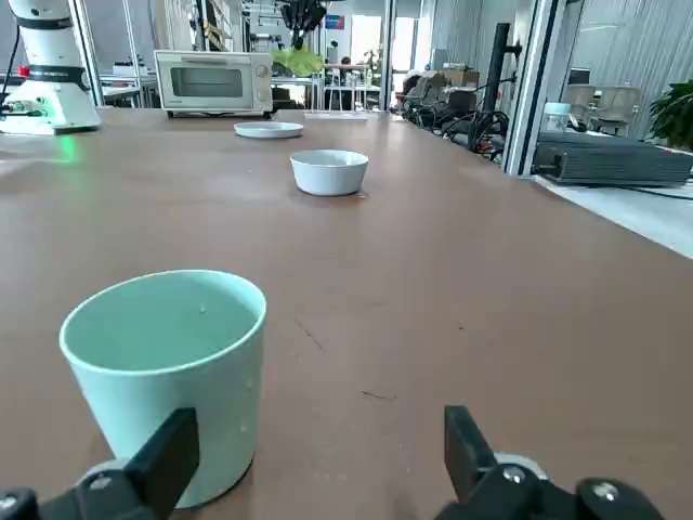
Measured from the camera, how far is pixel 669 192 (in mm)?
750

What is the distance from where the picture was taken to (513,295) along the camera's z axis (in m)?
0.364

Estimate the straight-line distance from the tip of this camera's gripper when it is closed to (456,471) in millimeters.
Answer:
53

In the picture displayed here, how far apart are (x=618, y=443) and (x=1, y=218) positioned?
0.627 meters

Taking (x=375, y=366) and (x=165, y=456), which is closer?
(x=165, y=456)

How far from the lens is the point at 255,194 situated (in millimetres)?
609

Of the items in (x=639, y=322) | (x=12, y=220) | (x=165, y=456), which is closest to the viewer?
(x=165, y=456)

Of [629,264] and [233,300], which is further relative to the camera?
[629,264]

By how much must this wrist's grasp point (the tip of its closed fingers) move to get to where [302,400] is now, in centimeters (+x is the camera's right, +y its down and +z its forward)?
(-1.7, 2.5, 8.5)

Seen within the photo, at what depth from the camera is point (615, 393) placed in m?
0.254

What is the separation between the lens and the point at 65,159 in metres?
0.775

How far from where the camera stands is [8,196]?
560mm

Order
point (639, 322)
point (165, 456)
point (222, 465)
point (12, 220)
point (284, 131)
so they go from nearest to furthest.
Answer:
point (165, 456) < point (222, 465) < point (639, 322) < point (12, 220) < point (284, 131)

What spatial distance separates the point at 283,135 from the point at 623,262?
835mm

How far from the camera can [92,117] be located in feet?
3.579

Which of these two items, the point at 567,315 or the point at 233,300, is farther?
the point at 567,315

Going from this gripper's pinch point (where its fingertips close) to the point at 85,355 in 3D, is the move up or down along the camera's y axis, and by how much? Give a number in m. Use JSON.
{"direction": "up", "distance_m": 0.019}

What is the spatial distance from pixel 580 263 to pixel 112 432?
434mm

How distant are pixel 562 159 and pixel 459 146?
0.352 m

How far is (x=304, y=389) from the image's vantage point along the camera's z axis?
0.248 m

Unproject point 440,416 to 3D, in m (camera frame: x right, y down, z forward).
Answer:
(0.051, 0.086, 0.232)

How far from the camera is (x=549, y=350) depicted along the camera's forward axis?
0.292m

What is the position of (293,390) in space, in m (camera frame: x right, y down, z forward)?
(-0.032, 0.076, 0.246)

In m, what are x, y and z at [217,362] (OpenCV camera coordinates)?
(-0.043, 0.033, 0.138)

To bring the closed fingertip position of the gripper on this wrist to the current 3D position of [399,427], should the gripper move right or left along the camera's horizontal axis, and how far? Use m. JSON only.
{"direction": "right", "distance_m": 0.036}

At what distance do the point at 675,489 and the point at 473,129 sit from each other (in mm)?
982

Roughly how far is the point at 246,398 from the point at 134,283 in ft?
0.239
